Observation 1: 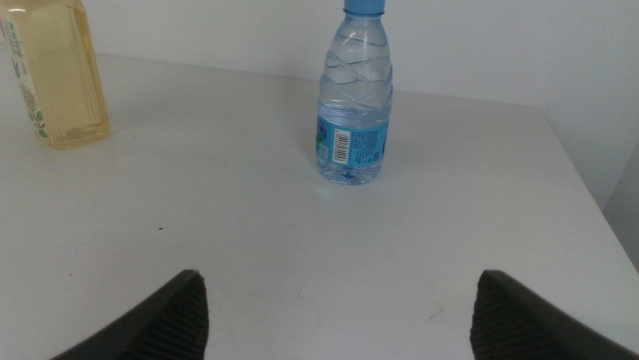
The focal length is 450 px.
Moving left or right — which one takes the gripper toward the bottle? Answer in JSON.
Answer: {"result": "left"}
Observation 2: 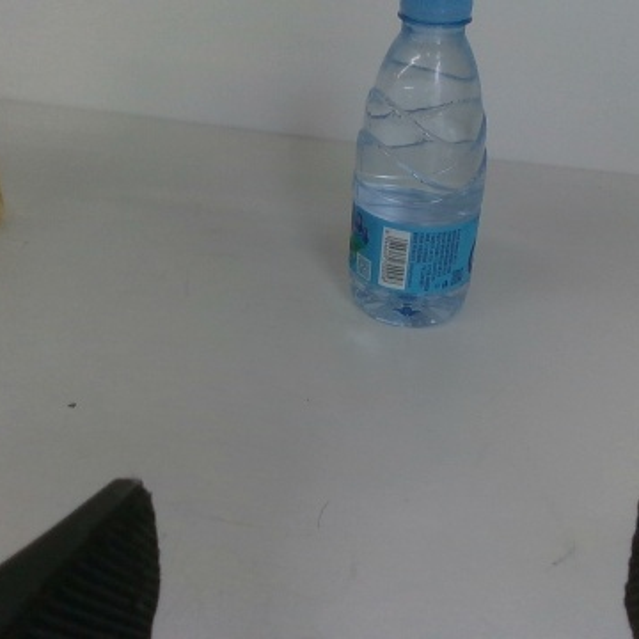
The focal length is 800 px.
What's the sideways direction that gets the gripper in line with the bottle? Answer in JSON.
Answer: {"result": "right"}
